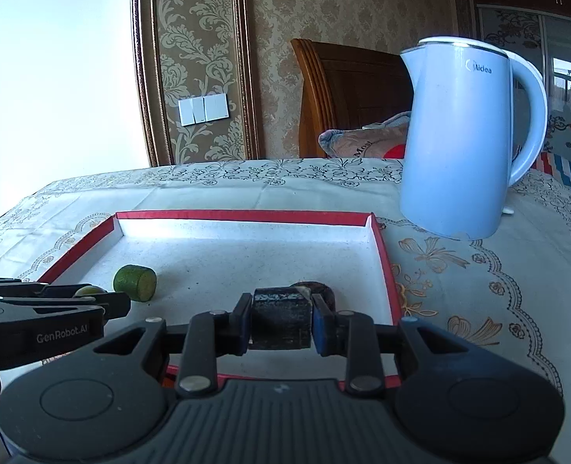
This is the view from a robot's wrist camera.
The photo places the dark cylindrical chunk at [280, 323] at a depth of 13.1cm.
The segment joining the pale blue electric kettle at [464, 137] and the point at [268, 451] has a length of 33.4cm.
The real-world distance between the dark cylindrical chunk at [280, 323] and the point at [353, 176] is approximately 41.0cm.
Comparing the point at [234, 330] with the pale blue electric kettle at [464, 137], the object at greater depth is the pale blue electric kettle at [464, 137].
The camera sees the point at [33, 214] at a depth of 45.3cm.
Measured point to point, the point at [68, 104] and the point at [127, 182] are 47.7cm apart.
In this photo, of the point at [68, 104] and the point at [312, 110], the more distant one is the point at [312, 110].
